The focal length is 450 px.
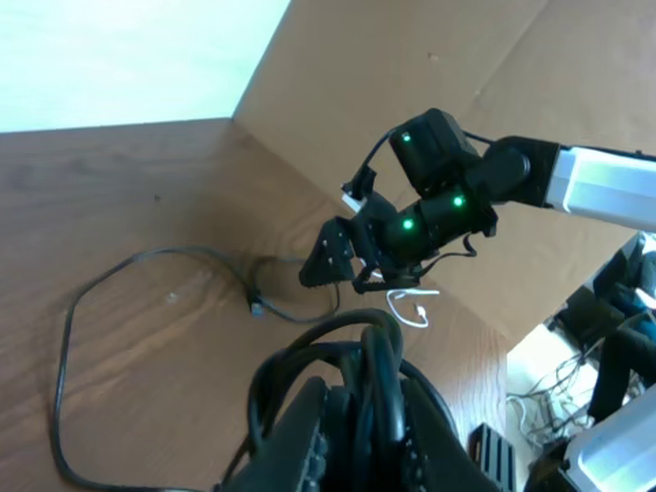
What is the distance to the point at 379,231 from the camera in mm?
467

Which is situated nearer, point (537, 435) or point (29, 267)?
point (29, 267)

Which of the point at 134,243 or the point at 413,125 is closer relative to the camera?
the point at 413,125

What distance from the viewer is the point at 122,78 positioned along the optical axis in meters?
0.692

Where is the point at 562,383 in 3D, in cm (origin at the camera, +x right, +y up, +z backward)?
(162.3, -95.4, -293.6)

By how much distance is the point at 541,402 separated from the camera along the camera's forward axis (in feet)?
9.128

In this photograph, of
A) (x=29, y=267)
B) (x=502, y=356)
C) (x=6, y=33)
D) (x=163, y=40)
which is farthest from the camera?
(x=502, y=356)

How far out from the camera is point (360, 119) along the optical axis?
36.06 inches

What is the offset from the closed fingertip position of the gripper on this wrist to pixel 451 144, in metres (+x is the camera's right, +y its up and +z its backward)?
(0.111, 0.131, -0.320)

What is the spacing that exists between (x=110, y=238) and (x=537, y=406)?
293.1 centimetres

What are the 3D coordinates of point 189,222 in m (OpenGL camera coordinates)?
(-0.199, 0.034, -0.658)

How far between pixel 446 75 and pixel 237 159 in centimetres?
43.7

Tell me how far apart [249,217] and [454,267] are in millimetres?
453

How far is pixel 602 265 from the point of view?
83.8 cm

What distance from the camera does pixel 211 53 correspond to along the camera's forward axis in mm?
823

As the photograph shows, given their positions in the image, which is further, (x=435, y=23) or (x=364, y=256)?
(x=435, y=23)

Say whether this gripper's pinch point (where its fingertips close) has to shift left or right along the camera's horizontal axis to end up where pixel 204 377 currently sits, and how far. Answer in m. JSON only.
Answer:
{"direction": "left", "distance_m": 0.134}

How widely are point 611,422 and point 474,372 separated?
0.411 metres

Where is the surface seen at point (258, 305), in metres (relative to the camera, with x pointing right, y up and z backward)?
(-0.090, -0.079, -0.596)

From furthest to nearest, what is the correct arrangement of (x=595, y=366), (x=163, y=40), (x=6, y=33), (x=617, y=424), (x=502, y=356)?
1. (x=595, y=366)
2. (x=502, y=356)
3. (x=163, y=40)
4. (x=6, y=33)
5. (x=617, y=424)

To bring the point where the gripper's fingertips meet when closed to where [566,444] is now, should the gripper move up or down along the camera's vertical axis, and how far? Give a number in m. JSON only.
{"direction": "down", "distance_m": 0.157}

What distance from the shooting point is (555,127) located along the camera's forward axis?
0.795 m

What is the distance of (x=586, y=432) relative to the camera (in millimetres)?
388

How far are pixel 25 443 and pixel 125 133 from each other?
0.531 metres

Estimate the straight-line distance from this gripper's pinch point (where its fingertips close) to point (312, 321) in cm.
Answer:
54.4

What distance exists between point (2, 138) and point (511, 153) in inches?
23.71

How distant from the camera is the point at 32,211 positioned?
1.700 feet
